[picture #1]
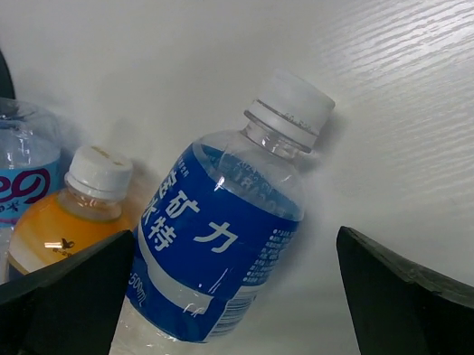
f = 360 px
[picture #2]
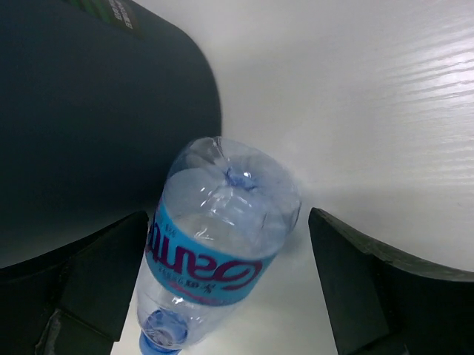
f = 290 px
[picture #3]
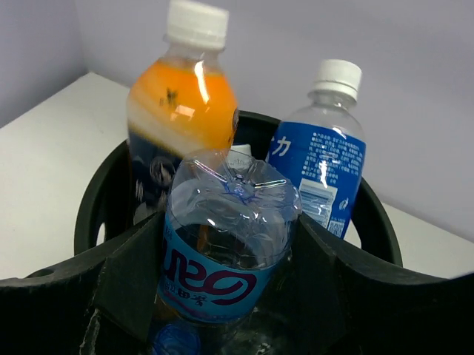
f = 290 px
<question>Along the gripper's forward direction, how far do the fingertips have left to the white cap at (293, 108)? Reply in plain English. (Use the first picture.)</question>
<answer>Close to 33 mm.</answer>
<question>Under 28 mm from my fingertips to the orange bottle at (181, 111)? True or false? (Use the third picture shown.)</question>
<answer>False.</answer>
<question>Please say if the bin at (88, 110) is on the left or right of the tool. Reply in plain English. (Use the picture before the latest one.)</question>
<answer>Looks like left.</answer>
